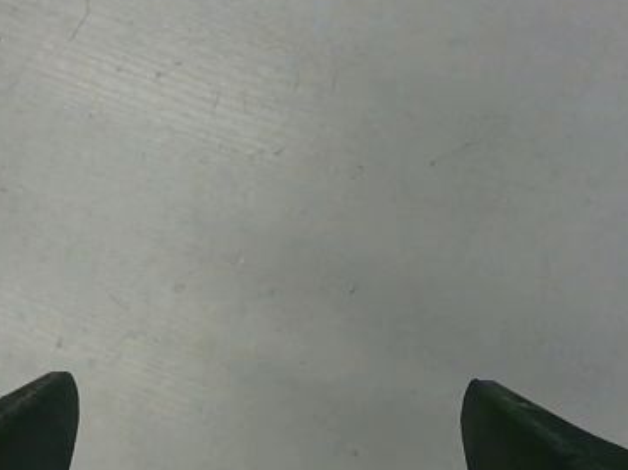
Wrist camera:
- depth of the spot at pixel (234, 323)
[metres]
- 0.317 m
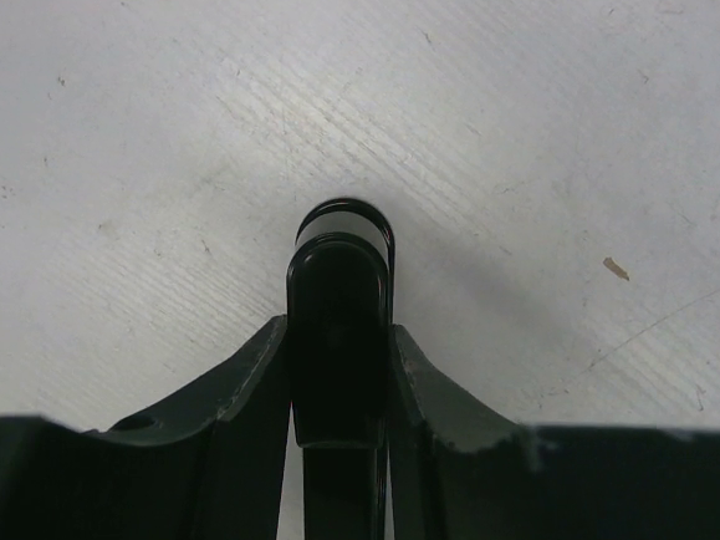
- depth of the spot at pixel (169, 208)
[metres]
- 0.183 m
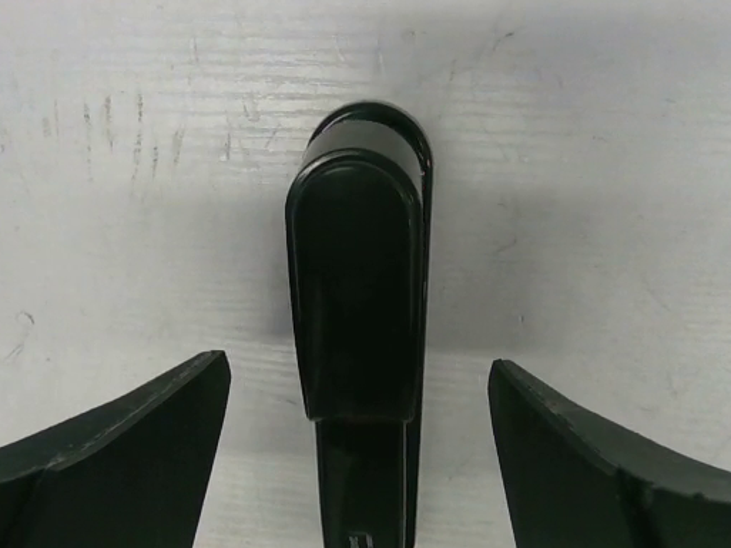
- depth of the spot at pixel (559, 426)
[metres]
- 0.093 m
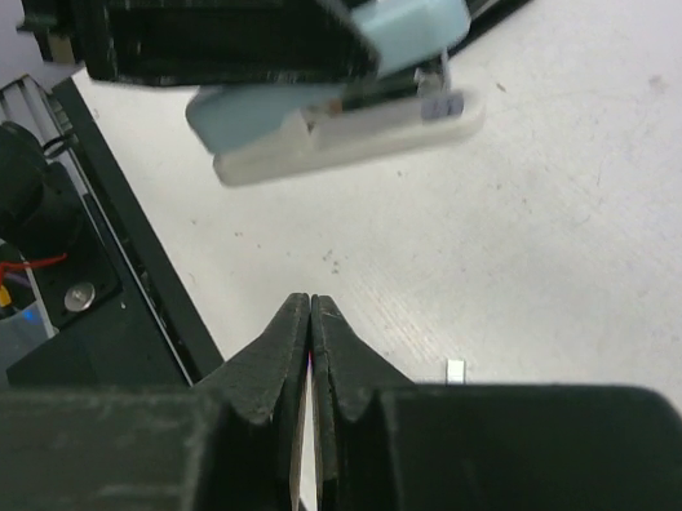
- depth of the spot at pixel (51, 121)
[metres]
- 0.585 m
